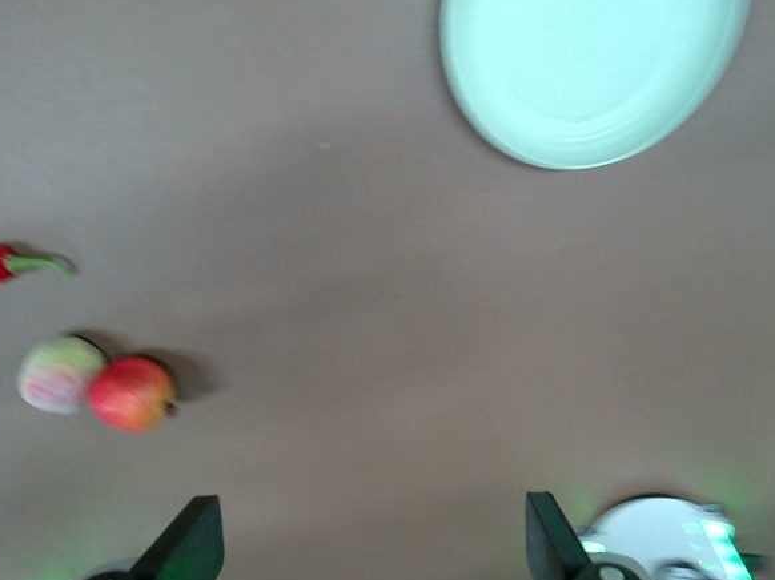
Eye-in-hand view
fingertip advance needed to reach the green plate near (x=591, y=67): 11.3 inches.
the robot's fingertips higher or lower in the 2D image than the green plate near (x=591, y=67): Lower.
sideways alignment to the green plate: Right by 6.5 inches.
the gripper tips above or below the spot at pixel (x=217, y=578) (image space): Above.
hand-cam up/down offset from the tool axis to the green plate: Up by 9.2 inches.
